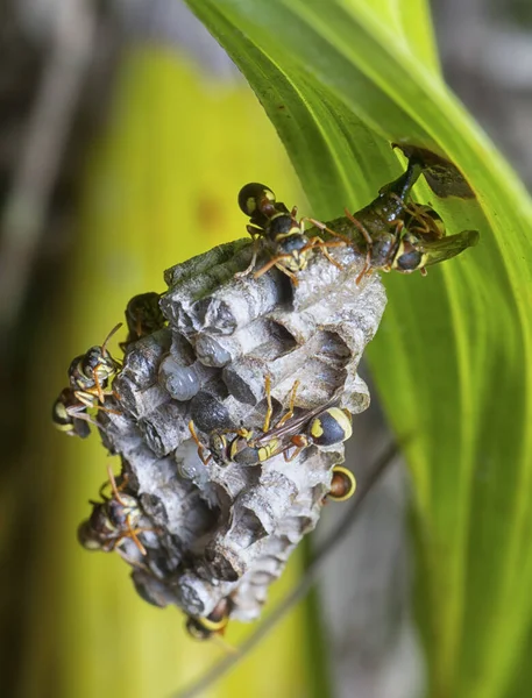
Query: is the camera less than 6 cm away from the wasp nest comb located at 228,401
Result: no
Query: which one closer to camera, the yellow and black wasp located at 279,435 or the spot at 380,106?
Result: spot at 380,106
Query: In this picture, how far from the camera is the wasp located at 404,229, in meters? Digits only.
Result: 0.10
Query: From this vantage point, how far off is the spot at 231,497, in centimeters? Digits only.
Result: 12
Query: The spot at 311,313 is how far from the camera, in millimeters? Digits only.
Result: 104
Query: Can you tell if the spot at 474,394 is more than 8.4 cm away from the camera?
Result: yes
